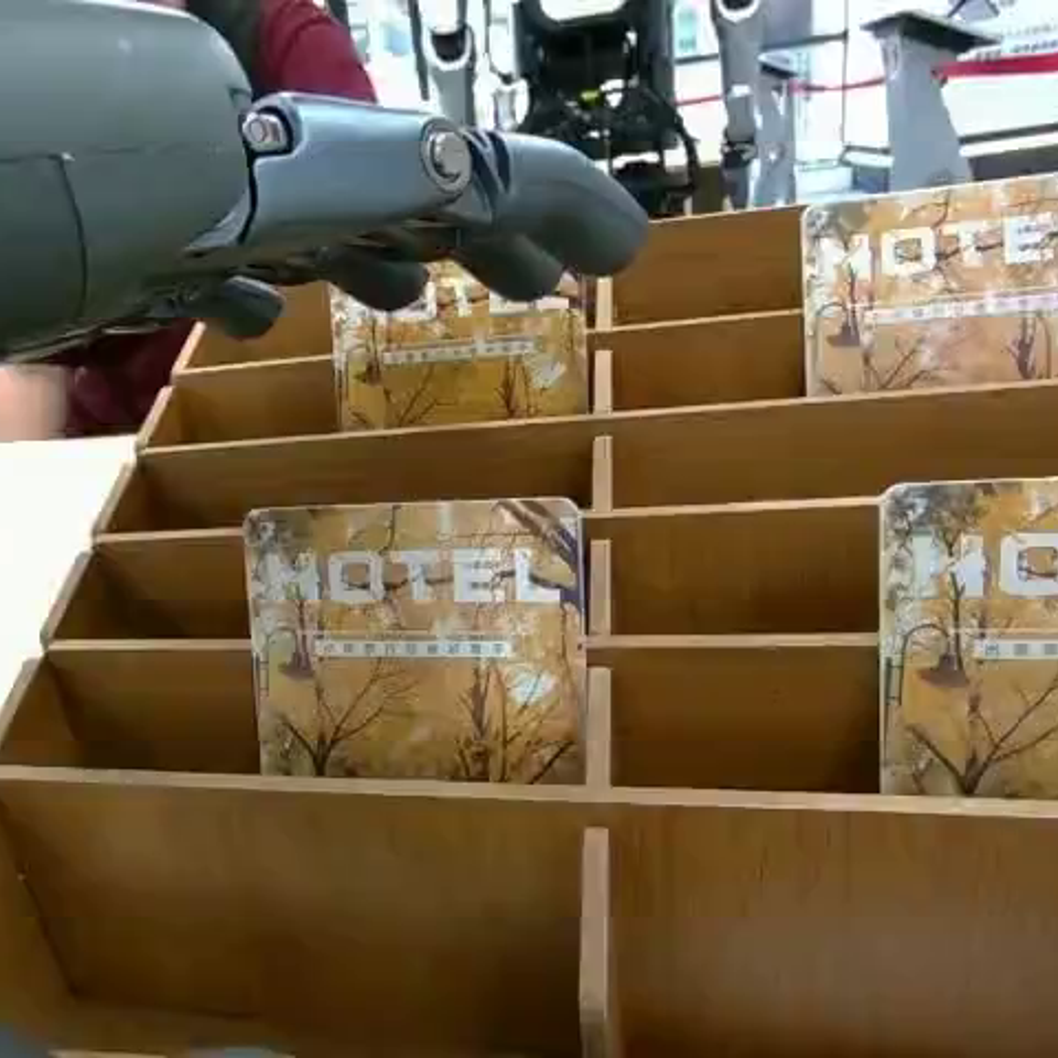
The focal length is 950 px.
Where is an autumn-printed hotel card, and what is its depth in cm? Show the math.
Pixel: (413, 596)
Endpoints: (252, 640), (580, 640)
Size in the image = 580 - 252 = 328 px
Real size ≈ 5.3 cm
Depth = focal length · real size / size in the image = 950 · 5.3 / 328 = 15.4 cm
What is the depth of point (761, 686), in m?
0.137
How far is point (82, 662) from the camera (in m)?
0.167
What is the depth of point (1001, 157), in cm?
324.5
